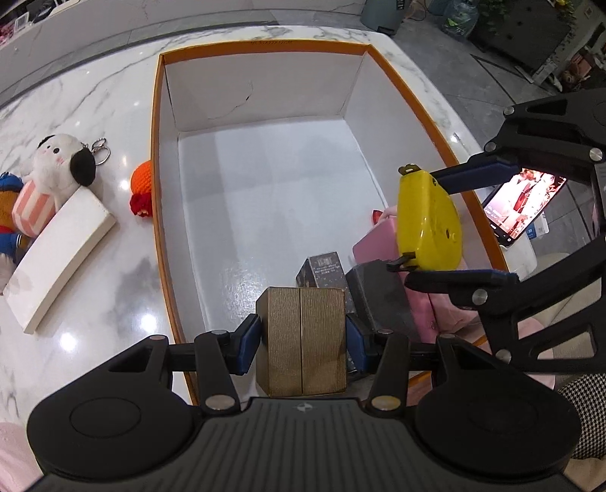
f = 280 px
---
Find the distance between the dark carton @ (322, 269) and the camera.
193 mm

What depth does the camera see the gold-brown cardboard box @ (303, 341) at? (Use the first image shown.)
122 mm

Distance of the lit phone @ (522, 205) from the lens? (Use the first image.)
238 mm

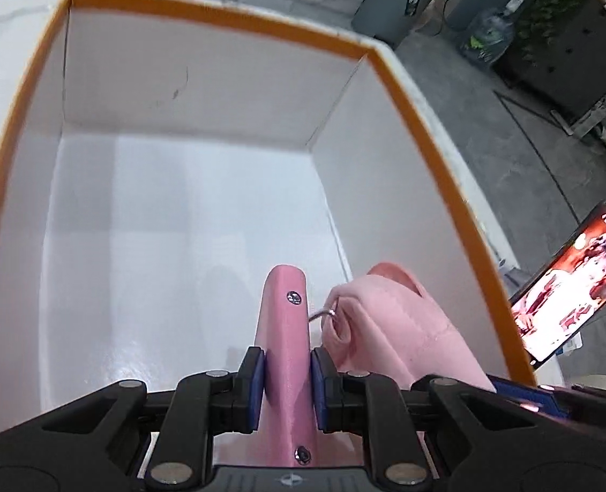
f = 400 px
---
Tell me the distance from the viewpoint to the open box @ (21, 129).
128 mm

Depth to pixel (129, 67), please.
221 mm

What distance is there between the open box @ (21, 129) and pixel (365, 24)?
1713 mm

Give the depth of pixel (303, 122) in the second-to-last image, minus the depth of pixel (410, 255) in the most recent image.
82 mm

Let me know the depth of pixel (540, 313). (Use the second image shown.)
269 mm

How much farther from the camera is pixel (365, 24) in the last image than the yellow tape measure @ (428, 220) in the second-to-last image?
1399 mm

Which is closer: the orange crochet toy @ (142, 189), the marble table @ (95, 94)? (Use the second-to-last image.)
the orange crochet toy

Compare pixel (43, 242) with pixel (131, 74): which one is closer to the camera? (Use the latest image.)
pixel (43, 242)

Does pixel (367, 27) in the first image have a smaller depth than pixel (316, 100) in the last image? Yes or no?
no

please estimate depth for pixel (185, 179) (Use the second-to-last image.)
248 mm

